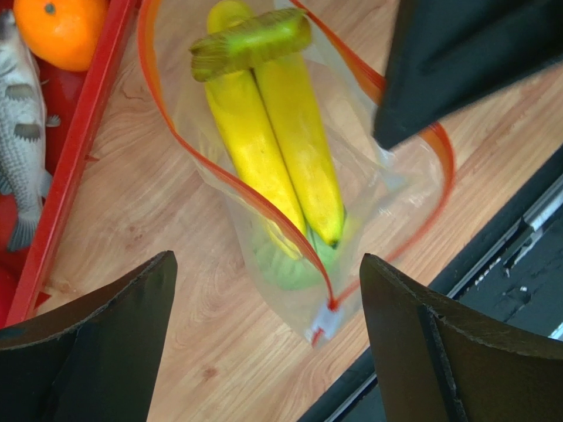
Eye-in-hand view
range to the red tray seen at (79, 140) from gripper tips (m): 0.22
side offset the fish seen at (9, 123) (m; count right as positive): -0.22
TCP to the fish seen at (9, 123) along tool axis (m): 0.18
